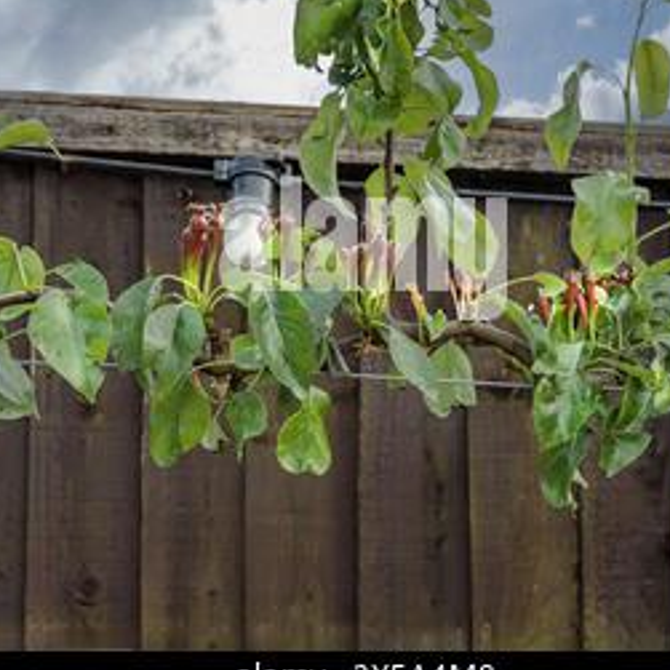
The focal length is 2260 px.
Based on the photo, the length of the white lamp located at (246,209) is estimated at 0.1 m.
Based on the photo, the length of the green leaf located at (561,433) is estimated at 0.1 m.
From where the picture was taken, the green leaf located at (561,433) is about 1.6 m away.
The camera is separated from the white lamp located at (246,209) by 2.3 m.
